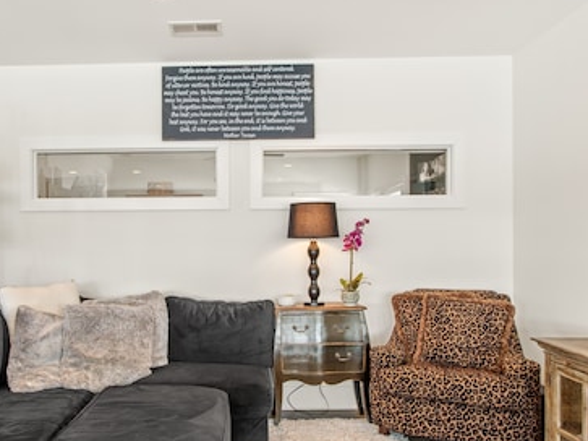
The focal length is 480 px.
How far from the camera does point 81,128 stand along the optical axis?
3.43 m

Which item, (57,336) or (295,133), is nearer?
(57,336)

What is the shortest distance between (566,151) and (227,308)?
89.2 inches

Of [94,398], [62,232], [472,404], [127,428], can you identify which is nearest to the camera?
[127,428]

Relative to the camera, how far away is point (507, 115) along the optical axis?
381cm

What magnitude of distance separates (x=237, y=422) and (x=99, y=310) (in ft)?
3.27

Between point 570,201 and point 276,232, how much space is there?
182 cm

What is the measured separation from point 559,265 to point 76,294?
307 centimetres

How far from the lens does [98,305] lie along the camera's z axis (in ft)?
8.82

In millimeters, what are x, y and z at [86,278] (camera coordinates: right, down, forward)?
(-1539, 425, 3388)

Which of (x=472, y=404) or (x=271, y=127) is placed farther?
(x=271, y=127)

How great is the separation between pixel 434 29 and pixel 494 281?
182cm

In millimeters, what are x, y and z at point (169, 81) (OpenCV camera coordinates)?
(-926, -1011, 3475)

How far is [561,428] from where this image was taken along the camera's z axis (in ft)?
7.45

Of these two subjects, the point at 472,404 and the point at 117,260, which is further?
the point at 117,260

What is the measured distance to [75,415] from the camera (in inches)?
80.0

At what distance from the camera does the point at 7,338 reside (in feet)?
8.05

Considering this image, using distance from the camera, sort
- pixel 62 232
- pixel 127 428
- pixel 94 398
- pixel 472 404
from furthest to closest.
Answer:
1. pixel 62 232
2. pixel 472 404
3. pixel 94 398
4. pixel 127 428

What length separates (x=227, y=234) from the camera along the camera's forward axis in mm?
3543

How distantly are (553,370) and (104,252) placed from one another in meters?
2.80

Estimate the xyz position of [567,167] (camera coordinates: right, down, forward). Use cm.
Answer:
(160, -31, 316)

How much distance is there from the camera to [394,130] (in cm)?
371

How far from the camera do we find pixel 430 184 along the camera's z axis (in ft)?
12.4
